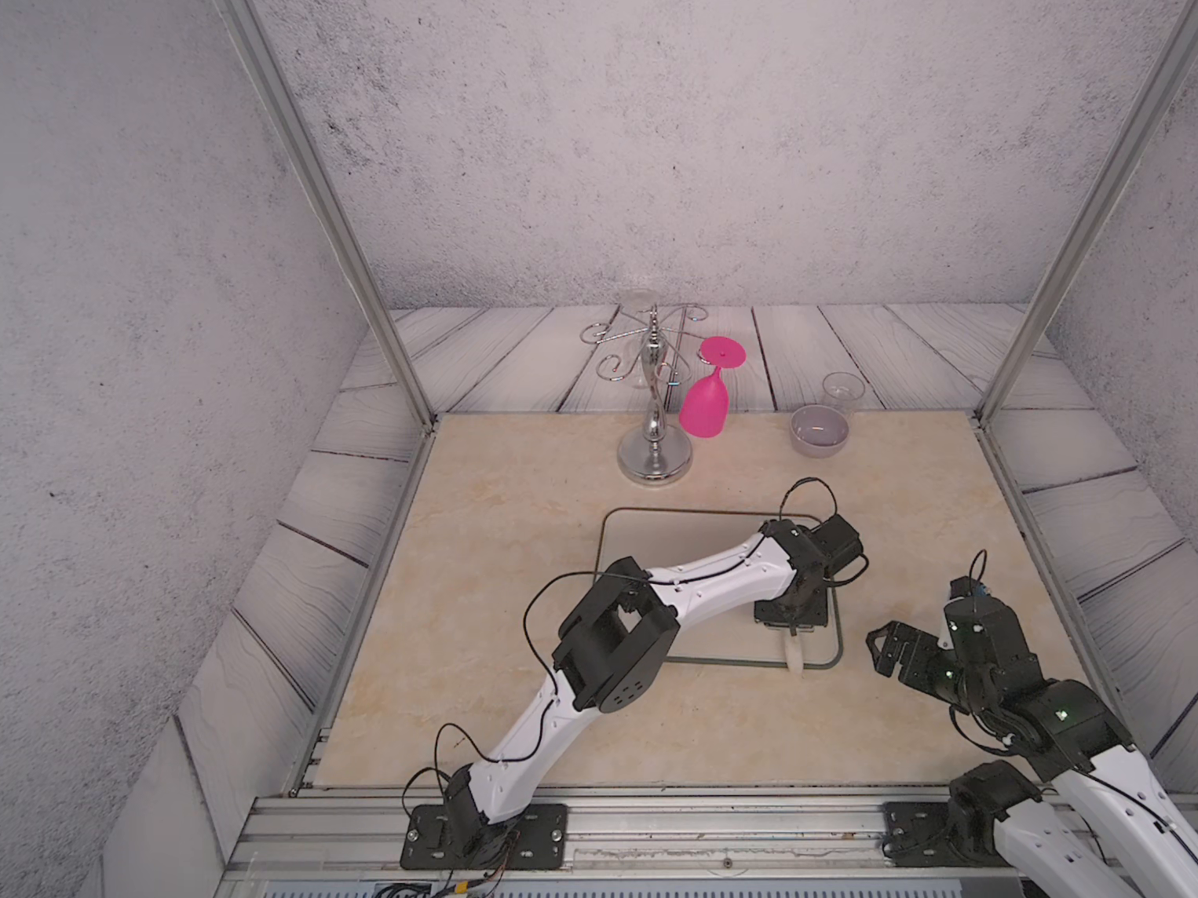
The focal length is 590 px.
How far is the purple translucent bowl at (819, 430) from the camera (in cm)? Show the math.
Endpoints: (789, 430), (849, 430)
Actual size ≈ 11.4 cm
Size in pixels = 849 - 789 = 60 px
Distance = focal length * actual size / size in pixels = 590 * 11.4 / 60 = 112.1 cm
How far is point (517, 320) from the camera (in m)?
1.106
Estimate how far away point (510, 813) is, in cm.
63.9
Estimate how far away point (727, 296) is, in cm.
106.8
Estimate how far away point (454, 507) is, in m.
1.095
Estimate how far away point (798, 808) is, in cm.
77.7
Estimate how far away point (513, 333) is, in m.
1.129
